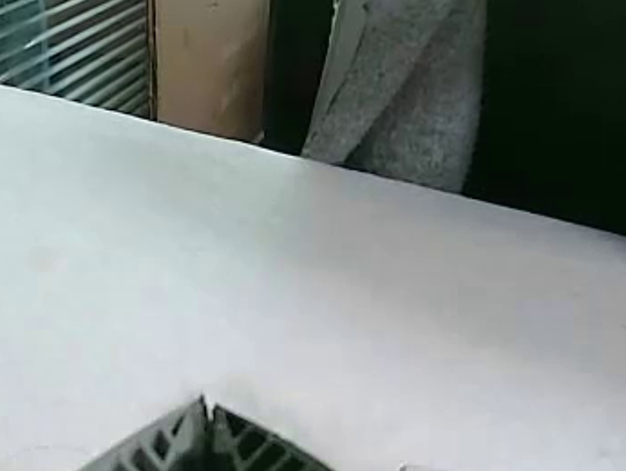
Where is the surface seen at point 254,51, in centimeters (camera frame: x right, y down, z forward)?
(-10.2, -31.8, 142.1)

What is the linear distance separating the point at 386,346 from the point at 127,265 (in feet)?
0.413

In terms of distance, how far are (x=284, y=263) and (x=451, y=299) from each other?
81mm

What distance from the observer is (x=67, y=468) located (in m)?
0.271

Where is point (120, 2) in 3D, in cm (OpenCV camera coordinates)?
(-24.7, -29.8, 104.5)

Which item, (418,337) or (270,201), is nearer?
(418,337)

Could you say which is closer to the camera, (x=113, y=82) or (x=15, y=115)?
(x=15, y=115)

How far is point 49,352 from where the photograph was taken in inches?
12.61

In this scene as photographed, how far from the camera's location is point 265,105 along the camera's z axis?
1.531 meters

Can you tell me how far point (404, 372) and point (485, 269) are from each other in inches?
3.89

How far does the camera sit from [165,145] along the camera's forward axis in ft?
1.607

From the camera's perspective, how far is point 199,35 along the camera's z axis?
123.1 centimetres

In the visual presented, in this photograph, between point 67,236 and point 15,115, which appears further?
point 15,115

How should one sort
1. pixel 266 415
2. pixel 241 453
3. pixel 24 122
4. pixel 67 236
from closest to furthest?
pixel 241 453
pixel 266 415
pixel 67 236
pixel 24 122

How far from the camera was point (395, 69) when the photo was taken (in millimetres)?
456

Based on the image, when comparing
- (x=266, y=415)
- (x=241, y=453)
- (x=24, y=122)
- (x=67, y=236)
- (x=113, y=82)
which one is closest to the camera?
(x=241, y=453)

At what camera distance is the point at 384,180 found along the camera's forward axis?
1.592ft

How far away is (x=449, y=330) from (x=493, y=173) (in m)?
0.193

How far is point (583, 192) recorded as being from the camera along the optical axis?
0.507 meters

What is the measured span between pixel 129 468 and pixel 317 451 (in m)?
0.191

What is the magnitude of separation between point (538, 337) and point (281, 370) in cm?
12.2

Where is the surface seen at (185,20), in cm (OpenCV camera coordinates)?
(-18.4, -30.9, 118.0)

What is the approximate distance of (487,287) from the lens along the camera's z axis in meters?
0.404
